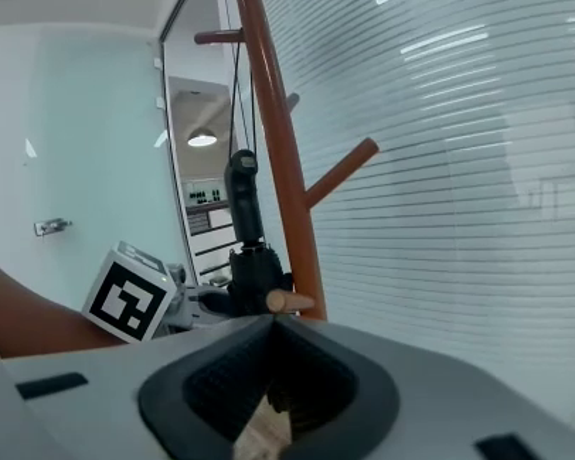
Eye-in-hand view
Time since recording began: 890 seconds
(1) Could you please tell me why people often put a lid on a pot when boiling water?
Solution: A lid keeps the heat in, so the water boils sooner.
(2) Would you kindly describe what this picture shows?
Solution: A close-up view past a pale gripper shows a wooden stand with a black item hanging from it, a cube with a black-and-white marker, and glass panels with a room beyond.
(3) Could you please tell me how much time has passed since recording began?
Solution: 890 seconds
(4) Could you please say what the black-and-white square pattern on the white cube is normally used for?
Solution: It is normally used as a marker that helps a camera work out position and orientation.
(5) depth of the umbrella seen at column 242, row 231
Report lengths in centimeters. No need to be exact. Just the number.
Solution: 23
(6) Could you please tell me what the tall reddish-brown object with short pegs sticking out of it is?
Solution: A wooden coat rack
(7) Check whether the distance from the camera to the spot seen at column 276, row 140 is below 9 cm.
Solution: No.
